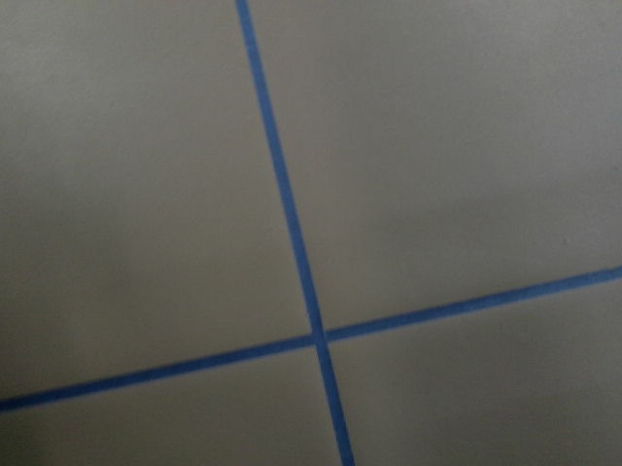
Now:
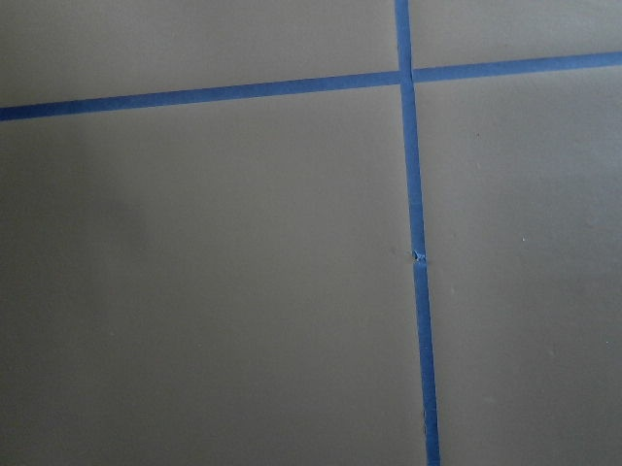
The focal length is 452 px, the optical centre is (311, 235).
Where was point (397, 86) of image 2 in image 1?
[313, 348]
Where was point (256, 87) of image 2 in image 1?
[179, 367]
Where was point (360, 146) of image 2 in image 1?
[285, 409]
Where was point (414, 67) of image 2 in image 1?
[325, 328]
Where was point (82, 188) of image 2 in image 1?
out of view
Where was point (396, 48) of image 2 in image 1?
[305, 313]
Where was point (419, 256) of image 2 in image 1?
out of view
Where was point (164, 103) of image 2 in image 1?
[94, 392]
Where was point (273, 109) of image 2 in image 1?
[198, 385]
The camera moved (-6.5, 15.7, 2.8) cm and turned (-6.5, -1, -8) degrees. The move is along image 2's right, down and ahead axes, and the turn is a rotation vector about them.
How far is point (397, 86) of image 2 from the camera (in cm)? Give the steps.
Match in image 1: (313, 348)
Lens distortion: small
Without the rotation = (313, 348) rotated by (6.5, 1, 8) degrees = (309, 295)
Parallax in y = 295 - 86 = 209 px
Pixels from centre = 295 - 235 = 60 px
Depth = (focal length * move down - pixels from centre * move ahead) / parallax = (452 * 15.7 - 60 * 2.8) / 209 = (7096.4 - 168) / 209 = 6928.4 / 209 = 33.2 cm
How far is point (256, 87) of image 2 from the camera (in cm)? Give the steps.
Match in image 1: (179, 367)
Lens distortion: small
Without the rotation = (179, 367) rotated by (6.5, 1, 8) degrees = (177, 294)
Parallax in y = 294 - 87 = 207 px
Pixels from centre = 294 - 235 = 59 px
Depth = (focal length * move down - pixels from centre * move ahead) / parallax = (452 * 15.7 - 59 * 2.8) / 207 = (7096.4 - 165.2) / 207 = 6931.2 / 207 = 33.5 cm
